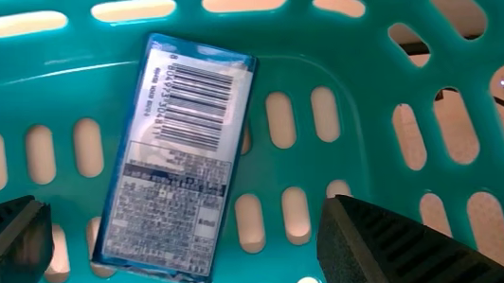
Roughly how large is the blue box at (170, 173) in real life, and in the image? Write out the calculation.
True size ~ 7.6 cm
Endpoints: (149, 275), (199, 43)
Apparent size = sqrt((199 - 149)**2 + (275 - 43)**2) = 237 px
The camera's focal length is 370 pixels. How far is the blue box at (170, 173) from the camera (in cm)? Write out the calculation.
Distance from the camera = focal length * true size / apparent size = 370 * 7.6 / 237 = 11.9 cm
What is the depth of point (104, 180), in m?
0.139
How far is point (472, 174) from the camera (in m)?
0.100
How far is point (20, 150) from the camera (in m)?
0.138
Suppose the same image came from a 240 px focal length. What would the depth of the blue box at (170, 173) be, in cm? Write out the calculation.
Distance from the camera = focal length * true size / apparent size = 240 * 7.6 / 237 = 7.7 cm
